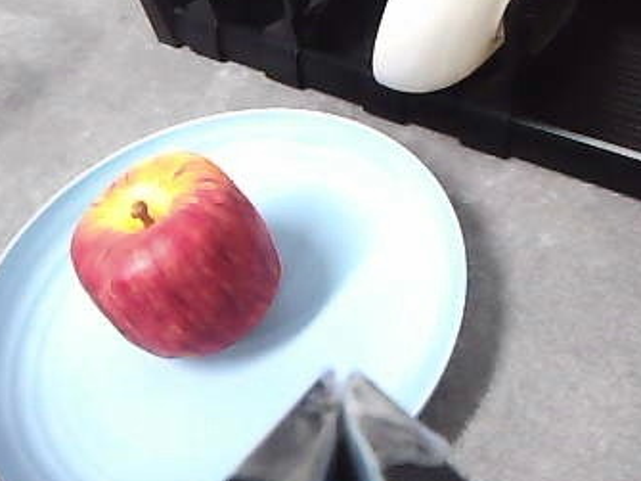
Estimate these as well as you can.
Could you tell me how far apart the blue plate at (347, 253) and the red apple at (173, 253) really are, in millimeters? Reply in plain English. The distance from the blue plate at (347, 253) to the red apple at (173, 253) is 86 millimeters.
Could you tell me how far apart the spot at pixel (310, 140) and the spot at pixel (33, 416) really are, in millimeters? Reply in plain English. The distance from the spot at pixel (310, 140) to the spot at pixel (33, 416) is 162 millimeters.
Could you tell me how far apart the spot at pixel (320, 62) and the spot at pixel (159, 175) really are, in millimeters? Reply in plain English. The distance from the spot at pixel (320, 62) to the spot at pixel (159, 175) is 131 millimeters.
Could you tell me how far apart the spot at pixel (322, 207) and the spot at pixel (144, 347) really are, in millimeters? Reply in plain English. The distance from the spot at pixel (322, 207) to the spot at pixel (144, 347) is 101 millimeters.
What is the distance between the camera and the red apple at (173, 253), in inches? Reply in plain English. From the lens, the red apple at (173, 253) is about 11.6 inches away.
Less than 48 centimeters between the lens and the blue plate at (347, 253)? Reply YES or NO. YES.
